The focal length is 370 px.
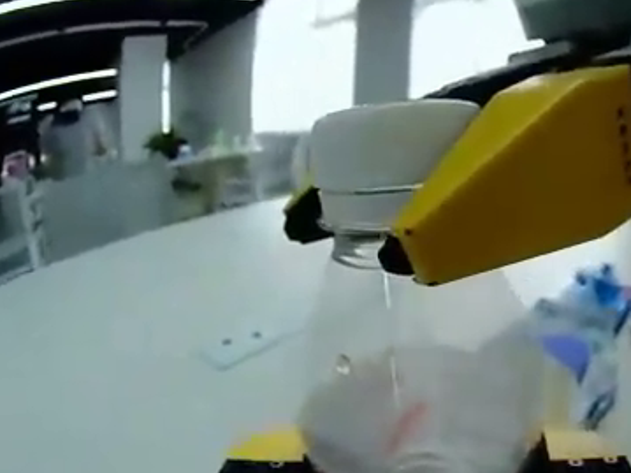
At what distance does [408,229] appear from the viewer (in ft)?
0.148

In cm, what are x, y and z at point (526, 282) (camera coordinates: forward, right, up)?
(45.5, 28.9, -6.1)

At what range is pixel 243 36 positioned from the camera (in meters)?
4.225

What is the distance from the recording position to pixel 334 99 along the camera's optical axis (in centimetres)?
335.3

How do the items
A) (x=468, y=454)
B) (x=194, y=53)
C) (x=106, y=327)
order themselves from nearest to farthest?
(x=468, y=454) < (x=106, y=327) < (x=194, y=53)

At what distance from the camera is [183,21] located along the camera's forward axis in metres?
4.388

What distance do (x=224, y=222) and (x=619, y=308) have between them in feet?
2.582

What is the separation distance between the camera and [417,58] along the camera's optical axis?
2.626 metres

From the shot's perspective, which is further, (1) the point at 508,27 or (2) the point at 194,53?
(2) the point at 194,53

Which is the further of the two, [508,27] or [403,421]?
[508,27]

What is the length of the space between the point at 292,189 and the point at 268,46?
2041 millimetres

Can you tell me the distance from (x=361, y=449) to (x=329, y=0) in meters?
3.888

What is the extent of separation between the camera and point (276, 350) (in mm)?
358

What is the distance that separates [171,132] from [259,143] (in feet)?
2.813

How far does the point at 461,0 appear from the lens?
223.4 cm

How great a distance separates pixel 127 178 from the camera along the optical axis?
1.081 m

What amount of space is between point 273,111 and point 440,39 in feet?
6.961

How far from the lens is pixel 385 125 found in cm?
5.9

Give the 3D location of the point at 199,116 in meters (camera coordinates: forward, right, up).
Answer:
(5.214, -1.802, 1.759)

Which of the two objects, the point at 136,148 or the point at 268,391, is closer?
the point at 268,391

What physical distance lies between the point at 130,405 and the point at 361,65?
325.3 centimetres

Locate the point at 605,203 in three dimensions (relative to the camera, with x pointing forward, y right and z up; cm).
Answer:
(4.6, 4.5, 0.7)

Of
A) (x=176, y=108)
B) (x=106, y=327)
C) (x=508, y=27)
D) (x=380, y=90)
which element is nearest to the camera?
(x=106, y=327)
